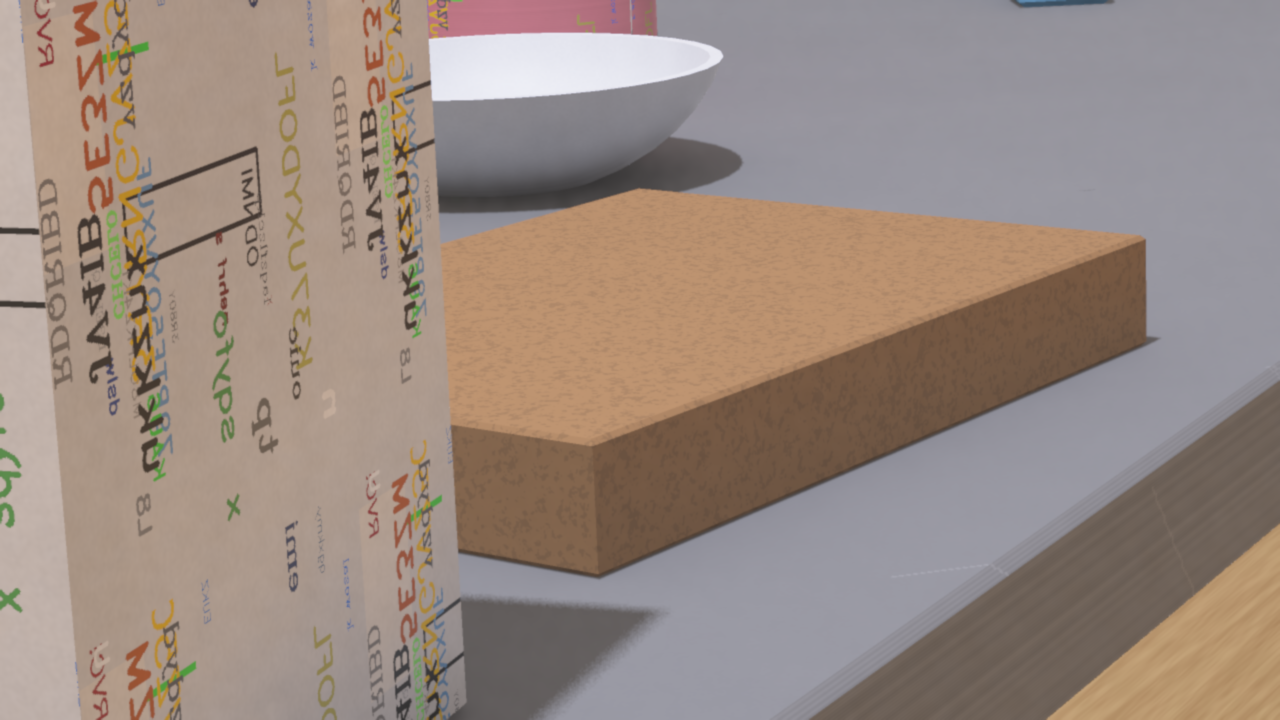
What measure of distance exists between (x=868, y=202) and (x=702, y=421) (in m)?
0.264

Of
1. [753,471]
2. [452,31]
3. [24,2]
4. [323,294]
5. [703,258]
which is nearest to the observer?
[24,2]

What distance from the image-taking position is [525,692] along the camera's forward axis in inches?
16.37

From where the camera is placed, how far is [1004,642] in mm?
463

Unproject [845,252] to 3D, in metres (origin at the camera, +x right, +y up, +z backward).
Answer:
(0.037, 0.019, -0.579)

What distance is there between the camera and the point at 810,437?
50.2cm

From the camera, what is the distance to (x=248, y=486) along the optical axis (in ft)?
1.151

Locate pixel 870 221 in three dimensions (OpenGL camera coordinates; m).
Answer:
(0.043, 0.026, -0.606)

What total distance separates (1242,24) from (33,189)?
734mm

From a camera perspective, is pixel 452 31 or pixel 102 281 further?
pixel 452 31

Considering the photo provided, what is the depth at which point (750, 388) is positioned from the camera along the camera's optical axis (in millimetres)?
488

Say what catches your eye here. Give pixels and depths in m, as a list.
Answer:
- box (740, 356): 0.504 m

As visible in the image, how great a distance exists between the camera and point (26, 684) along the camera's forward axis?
1.050ft

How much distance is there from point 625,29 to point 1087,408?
377mm

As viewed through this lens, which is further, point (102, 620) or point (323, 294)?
point (323, 294)

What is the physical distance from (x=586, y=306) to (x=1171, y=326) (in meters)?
0.122

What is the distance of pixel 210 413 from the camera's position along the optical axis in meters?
0.342

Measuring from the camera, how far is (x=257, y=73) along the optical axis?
13.73 inches
